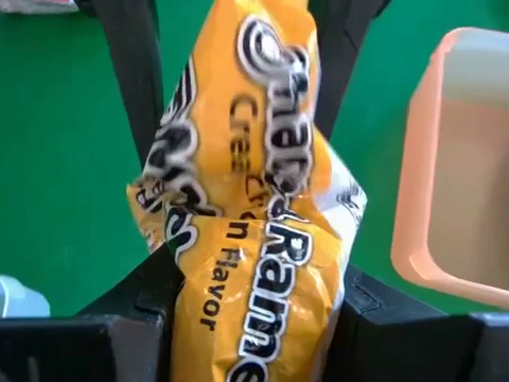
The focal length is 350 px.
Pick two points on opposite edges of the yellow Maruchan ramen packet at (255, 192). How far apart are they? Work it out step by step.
Physical size ≈ 5.4 cm
Edges: (136, 220), (346, 171)
Apparent size = sqrt((346 - 136)^2 + (220 - 171)^2) = 216 px
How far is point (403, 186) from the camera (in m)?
0.270
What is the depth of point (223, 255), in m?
0.068
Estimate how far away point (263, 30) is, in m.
0.070
